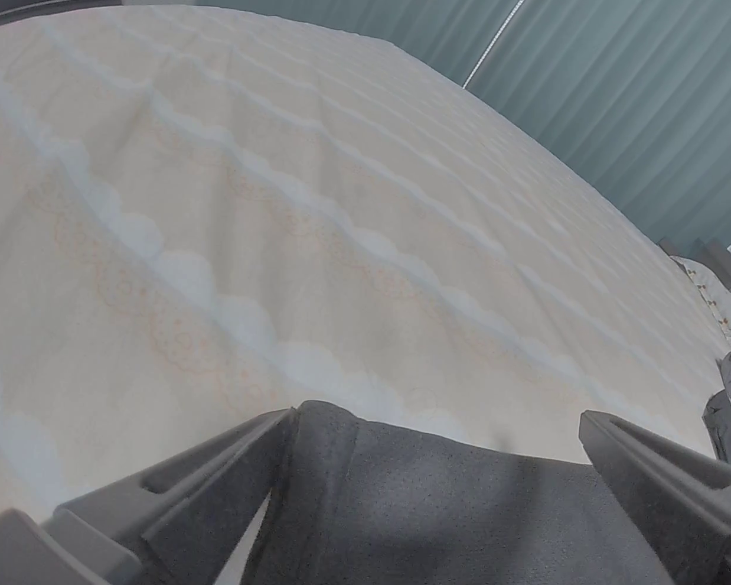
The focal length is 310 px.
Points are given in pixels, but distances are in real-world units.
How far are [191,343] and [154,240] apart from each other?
4.7cm

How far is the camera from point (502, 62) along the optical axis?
101.2 cm

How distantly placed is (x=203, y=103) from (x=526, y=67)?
1.388 m

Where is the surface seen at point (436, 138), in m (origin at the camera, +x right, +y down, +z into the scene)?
(0.080, -0.186, 0.336)

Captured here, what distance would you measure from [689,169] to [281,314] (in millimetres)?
1832

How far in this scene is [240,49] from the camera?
0.281 metres

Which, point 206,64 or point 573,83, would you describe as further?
point 573,83

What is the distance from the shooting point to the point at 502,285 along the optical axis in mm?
191

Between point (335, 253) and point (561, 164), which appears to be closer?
point (335, 253)

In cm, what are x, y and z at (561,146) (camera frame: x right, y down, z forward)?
(86.6, -67.0, 110.9)

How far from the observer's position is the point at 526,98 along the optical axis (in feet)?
3.464

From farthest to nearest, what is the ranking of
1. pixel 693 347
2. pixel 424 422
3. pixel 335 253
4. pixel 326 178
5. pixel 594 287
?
pixel 693 347
pixel 594 287
pixel 326 178
pixel 335 253
pixel 424 422

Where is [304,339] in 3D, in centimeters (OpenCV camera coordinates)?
(-2.3, 1.7, 11.5)

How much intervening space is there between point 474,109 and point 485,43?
0.740 meters

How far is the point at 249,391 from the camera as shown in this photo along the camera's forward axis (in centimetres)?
9.7

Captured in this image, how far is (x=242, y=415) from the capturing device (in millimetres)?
91

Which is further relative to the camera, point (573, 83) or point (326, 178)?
point (573, 83)

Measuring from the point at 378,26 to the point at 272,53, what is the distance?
49.32 inches

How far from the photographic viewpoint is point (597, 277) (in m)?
0.286

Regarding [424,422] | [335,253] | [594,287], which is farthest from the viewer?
[594,287]

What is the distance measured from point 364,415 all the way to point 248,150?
158mm

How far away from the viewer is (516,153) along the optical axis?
513 millimetres

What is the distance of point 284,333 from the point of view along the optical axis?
11.4 cm
